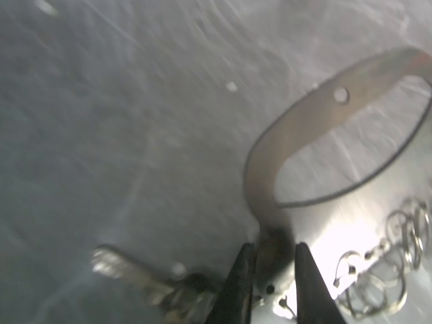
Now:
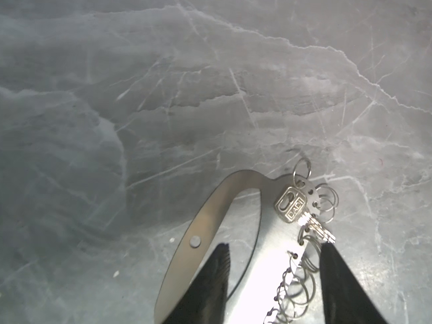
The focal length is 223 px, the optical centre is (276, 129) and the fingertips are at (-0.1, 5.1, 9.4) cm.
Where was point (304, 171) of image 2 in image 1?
out of view
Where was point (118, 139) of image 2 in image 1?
out of view
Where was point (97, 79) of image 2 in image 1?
out of view
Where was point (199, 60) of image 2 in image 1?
out of view
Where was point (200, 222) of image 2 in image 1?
[357, 80]
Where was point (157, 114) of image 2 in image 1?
out of view
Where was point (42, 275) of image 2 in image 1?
[130, 23]
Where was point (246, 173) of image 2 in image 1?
[429, 63]
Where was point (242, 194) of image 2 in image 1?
[413, 83]
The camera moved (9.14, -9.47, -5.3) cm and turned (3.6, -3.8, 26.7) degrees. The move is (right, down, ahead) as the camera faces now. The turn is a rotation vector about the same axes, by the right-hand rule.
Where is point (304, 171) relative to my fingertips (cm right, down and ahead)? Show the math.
Match in image 1: out of view, so can't triangulate
Depth by eye ≈ 18.0 cm
Right of the camera ≈ 2.3 cm
Down from the camera ≈ 3.1 cm
From the fingertips = (right, down, depth) − fingertips = (2.3, 3.1, 18.0) − (-0.1, 5.1, 9.4) = (2.4, -2.0, 8.6) cm
Between the fingers? no
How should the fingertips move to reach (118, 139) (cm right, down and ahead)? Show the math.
Match in image 1: out of view, so can't triangulate
Depth by eye ≈ 16.3 cm
Right of the camera = (x − centre x) × depth ÷ focal length = (118 − 276) × 16.3 ÷ 223 = -11.5 cm
Down from the camera = (y − centre y) × depth ÷ focal length = (139 − 129) × 16.3 ÷ 223 = 0.7 cm
From the fingertips = (right, down, depth) − fingertips = (-11.5, 0.7, 16.3) − (-0.1, 5.1, 9.4) = (-11.4, -4.4, 6.9) cm
Between the fingers? no
